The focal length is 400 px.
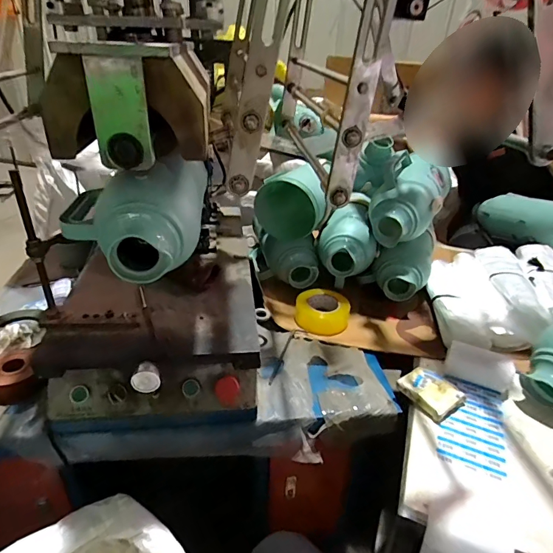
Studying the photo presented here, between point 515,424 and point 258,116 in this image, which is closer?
point 258,116

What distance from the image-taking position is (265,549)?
0.487m

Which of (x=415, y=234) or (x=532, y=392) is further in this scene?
(x=415, y=234)

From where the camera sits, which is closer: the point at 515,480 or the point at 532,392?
the point at 515,480

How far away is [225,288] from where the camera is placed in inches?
31.64

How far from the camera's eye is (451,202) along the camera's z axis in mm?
1855

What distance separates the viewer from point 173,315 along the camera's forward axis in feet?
2.345

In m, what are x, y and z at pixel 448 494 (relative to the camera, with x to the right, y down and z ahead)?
(0.256, 0.323, 0.589)

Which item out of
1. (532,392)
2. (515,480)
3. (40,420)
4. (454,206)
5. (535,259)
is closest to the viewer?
(515,480)

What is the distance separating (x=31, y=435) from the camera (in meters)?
0.670

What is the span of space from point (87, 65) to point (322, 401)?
2.132ft

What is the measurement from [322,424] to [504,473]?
0.299 metres

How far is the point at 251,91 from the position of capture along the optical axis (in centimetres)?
40.5

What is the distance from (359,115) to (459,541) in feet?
1.856

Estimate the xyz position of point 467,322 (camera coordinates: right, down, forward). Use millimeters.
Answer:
(423, 103, 880)

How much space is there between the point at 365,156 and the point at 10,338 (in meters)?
1.009

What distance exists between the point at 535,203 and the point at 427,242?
18.98 inches

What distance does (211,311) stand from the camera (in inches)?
28.97

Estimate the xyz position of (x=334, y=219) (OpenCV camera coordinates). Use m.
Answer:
(0.150, -0.149, 1.028)

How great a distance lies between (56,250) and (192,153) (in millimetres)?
796

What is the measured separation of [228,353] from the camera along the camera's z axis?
64.5 cm

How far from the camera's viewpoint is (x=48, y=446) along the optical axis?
2.205 feet

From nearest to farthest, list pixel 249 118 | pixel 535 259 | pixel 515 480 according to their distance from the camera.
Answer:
1. pixel 249 118
2. pixel 515 480
3. pixel 535 259
